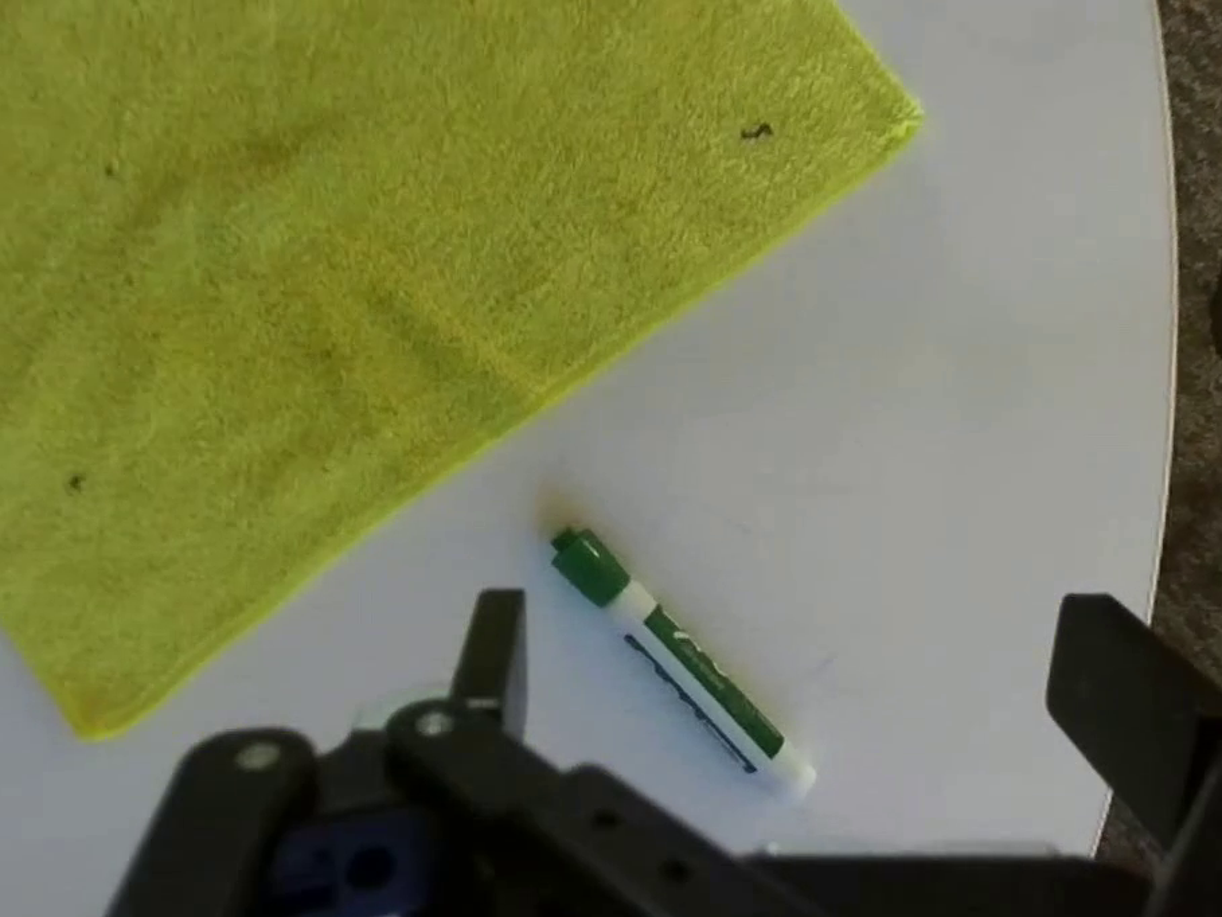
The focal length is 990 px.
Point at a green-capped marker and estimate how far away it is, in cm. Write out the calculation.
Location: (694, 675)
Edge pixels: (557, 532), (799, 789)
Size in pixels = √((799 − 557)² + (789 − 532)²) = 353 px
True size ≈ 12.5 cm
Distance = focal length × true size / size in pixels = 990 × 12.5 / 353 = 35.1 cm
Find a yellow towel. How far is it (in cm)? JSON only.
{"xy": [278, 297], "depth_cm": 34.3}
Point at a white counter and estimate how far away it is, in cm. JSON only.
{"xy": [953, 391], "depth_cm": 33.6}
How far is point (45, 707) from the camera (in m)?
0.368
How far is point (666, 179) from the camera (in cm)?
33.1
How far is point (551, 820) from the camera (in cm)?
9.0
